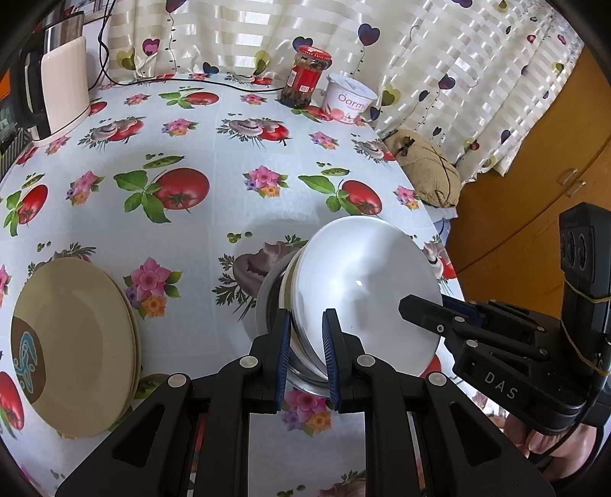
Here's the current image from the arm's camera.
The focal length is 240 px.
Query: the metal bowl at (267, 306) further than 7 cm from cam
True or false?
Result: True
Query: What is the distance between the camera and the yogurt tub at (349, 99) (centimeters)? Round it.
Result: 39 cm
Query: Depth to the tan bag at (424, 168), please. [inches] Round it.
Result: 22 in
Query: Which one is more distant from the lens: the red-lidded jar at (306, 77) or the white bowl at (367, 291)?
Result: The red-lidded jar
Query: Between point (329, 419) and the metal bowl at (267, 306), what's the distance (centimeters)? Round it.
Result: 12 cm
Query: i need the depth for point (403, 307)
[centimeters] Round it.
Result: 15 cm
